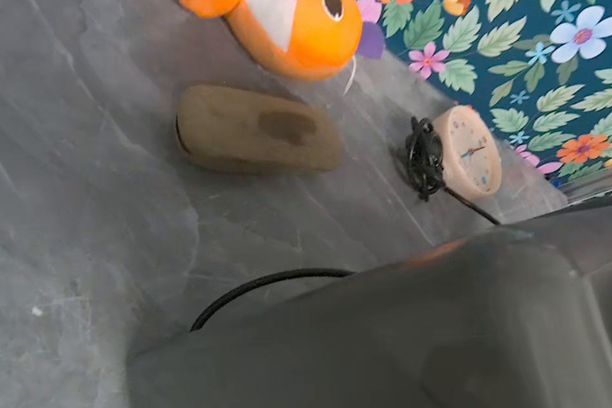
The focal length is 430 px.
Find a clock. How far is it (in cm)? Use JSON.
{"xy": [468, 144], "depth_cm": 60.5}
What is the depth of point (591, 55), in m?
0.633
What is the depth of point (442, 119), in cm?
58.5
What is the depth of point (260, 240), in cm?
37.2
